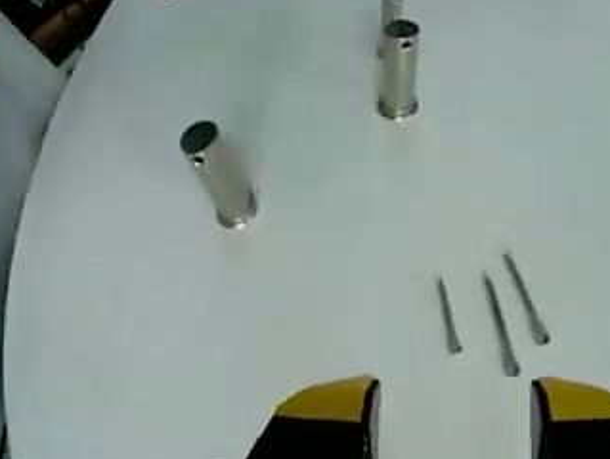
Query: In this photo, does the point at [293, 383] lie less than 400 mm from the point the shot was taken from?
A: No
B: Yes
Result: B
Query: What depth would a depth sensor at the camera report for the point at [385, 385]?
A: 1681 mm
B: 794 mm
C: 375 mm
D: 177 mm
Result: D
Query: Looking at this photo, is the point at [448, 410] farther from the camera than the point at [155, 226]?
A: Yes
B: No
Result: B
Query: Where along the depth axis is the point at [134, 349], counting from the camera?
A: 115 mm
B: 207 mm
C: 371 mm
D: 64 mm
Result: B
Query: I'd like the distance from the camera to the point at [171, 197].
A: 248 mm
B: 523 mm
Result: A
Query: What depth does the camera see the point at [366, 331] at?
A: 284 mm
B: 190 mm
C: 424 mm
D: 633 mm
Result: B
Query: How far from the point at [293, 383] is the point at [448, 410]?
A: 73 mm
B: 46 mm
Result: A
